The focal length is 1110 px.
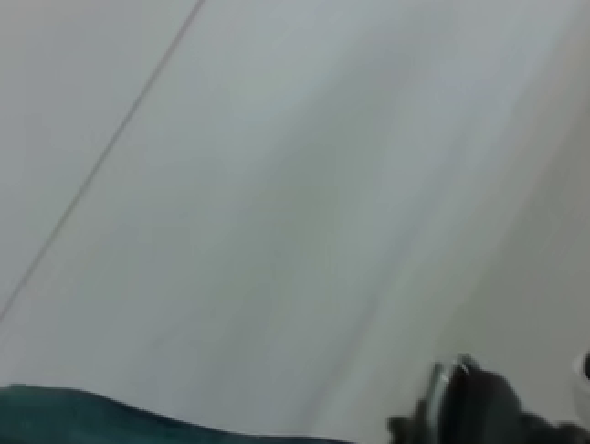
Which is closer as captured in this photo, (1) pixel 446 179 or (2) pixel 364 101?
(2) pixel 364 101

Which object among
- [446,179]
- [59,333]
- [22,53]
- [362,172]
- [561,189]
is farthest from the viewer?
[561,189]

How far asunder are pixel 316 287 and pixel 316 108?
233mm

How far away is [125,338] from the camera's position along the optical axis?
2.442ft

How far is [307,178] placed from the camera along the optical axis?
0.885m

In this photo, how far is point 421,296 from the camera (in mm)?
1354

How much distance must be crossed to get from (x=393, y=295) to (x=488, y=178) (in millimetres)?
230

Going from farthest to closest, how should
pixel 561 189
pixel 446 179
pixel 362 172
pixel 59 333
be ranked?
pixel 561 189
pixel 446 179
pixel 362 172
pixel 59 333

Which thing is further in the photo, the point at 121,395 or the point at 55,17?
the point at 121,395

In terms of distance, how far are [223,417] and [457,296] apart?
630 mm

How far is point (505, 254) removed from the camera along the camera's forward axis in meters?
1.649

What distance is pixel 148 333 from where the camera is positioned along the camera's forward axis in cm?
77.2

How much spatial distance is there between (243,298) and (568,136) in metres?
0.941

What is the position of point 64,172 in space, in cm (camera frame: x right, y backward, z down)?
(-12.5, -60.2, -2.7)

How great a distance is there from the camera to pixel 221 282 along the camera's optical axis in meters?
0.835

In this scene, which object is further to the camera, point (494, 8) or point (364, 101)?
point (494, 8)

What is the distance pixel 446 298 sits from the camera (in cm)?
147.6

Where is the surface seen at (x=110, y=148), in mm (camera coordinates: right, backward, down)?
(-104, -628, -41)

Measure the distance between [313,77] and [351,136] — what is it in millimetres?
120

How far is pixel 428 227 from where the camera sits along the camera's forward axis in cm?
124.0

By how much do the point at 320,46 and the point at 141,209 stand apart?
0.653 feet

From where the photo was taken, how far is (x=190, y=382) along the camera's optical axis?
874mm

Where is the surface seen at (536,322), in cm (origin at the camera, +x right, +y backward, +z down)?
(34.6, -161.4, 14.5)
